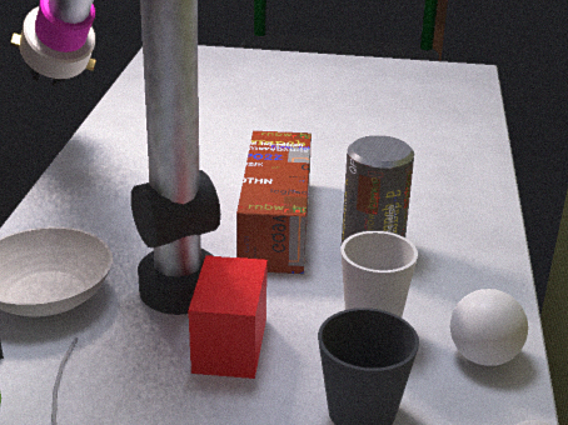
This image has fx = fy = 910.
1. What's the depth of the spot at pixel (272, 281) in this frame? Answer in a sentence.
The distance between the camera and the spot at pixel (272, 281) comes out to 901 mm.
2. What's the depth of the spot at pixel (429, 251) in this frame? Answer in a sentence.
The distance between the camera and the spot at pixel (429, 251) comes out to 955 mm.
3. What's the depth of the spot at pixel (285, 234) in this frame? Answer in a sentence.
The distance between the camera and the spot at pixel (285, 234) comes out to 890 mm.
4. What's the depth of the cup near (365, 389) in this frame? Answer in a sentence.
The distance between the camera and the cup near (365, 389) comes out to 682 mm.
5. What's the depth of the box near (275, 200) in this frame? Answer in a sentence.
The distance between the camera and the box near (275, 200) comes out to 904 mm.
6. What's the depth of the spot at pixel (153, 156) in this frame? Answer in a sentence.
The distance between the camera and the spot at pixel (153, 156) comes out to 786 mm.
